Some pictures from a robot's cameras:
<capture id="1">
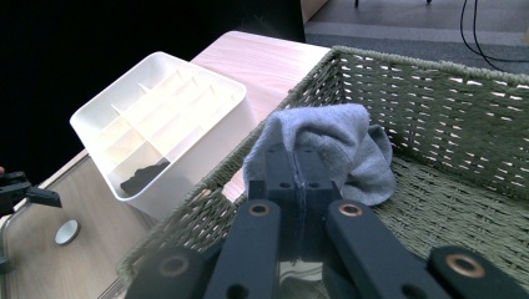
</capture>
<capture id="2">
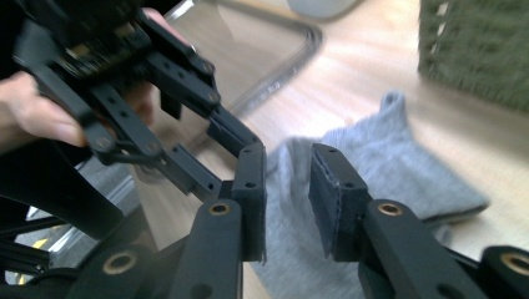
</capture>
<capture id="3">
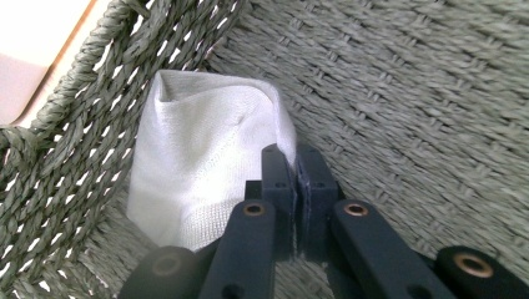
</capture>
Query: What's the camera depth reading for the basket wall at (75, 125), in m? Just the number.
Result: 0.100
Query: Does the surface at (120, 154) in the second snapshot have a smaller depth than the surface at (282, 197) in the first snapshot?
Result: Nope
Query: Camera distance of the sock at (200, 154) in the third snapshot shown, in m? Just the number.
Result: 0.114
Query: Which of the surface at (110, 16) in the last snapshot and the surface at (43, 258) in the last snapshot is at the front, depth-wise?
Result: surface at (110, 16) in the last snapshot
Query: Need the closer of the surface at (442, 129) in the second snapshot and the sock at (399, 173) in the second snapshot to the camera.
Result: sock at (399, 173) in the second snapshot
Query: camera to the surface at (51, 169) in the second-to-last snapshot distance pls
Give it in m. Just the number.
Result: 0.374
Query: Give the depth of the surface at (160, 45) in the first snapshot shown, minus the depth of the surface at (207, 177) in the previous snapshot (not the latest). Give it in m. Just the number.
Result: 1.145
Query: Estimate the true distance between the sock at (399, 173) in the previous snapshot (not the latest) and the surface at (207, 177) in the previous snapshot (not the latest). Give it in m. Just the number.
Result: 0.090
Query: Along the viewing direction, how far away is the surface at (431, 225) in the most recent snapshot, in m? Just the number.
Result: 0.117
